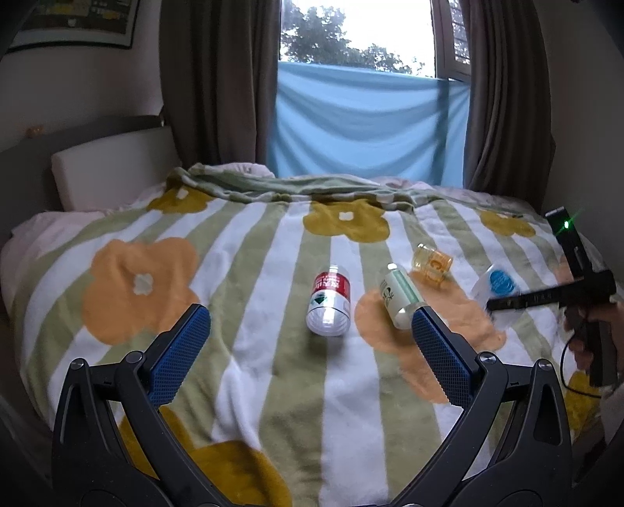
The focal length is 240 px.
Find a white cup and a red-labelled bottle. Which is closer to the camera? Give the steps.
White cup: pixel (493, 291), depth: about 22.9 cm
Red-labelled bottle: pixel (328, 302), depth: about 32.4 cm
Compare the depths: 22.9 < 32.4
Answer: white cup
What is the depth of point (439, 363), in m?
0.081
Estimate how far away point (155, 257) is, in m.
0.416
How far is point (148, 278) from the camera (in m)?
0.375
